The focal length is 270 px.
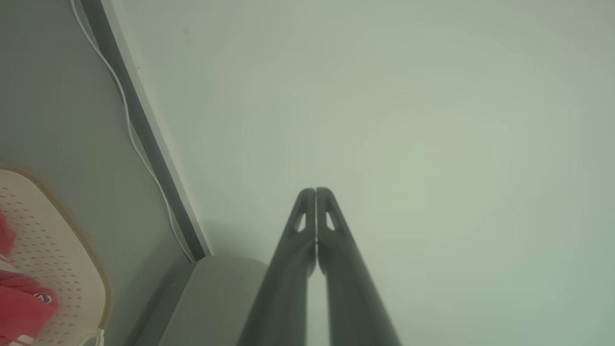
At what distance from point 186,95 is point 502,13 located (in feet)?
2.37

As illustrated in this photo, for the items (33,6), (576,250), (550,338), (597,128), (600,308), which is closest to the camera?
(33,6)

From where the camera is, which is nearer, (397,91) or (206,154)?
(397,91)

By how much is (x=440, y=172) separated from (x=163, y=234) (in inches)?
32.11

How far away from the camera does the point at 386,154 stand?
693 mm

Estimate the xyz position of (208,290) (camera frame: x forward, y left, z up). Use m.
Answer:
(0.685, 0.253, -0.301)

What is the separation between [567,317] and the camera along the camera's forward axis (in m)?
0.93

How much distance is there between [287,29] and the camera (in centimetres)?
56.4

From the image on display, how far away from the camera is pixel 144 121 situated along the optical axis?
69.5 centimetres

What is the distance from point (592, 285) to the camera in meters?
0.83

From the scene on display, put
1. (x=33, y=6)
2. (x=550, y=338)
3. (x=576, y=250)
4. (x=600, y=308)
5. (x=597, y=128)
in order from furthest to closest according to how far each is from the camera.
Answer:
(x=550, y=338)
(x=600, y=308)
(x=576, y=250)
(x=597, y=128)
(x=33, y=6)

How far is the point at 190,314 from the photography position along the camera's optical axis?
629mm

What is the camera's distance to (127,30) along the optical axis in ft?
1.96

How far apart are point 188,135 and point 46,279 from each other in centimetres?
41.9

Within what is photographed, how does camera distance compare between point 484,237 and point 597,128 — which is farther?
point 484,237

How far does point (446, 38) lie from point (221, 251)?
0.91 metres

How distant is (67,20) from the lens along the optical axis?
530mm

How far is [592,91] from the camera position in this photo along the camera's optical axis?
0.56 metres

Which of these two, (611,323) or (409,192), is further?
(611,323)

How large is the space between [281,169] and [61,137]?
1.534 feet

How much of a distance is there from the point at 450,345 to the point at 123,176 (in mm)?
1400

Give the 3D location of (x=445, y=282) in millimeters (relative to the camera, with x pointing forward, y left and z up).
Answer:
(911, -493, -391)

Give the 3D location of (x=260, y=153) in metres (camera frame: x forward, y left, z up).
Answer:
(0.725, 0.124, 0.054)
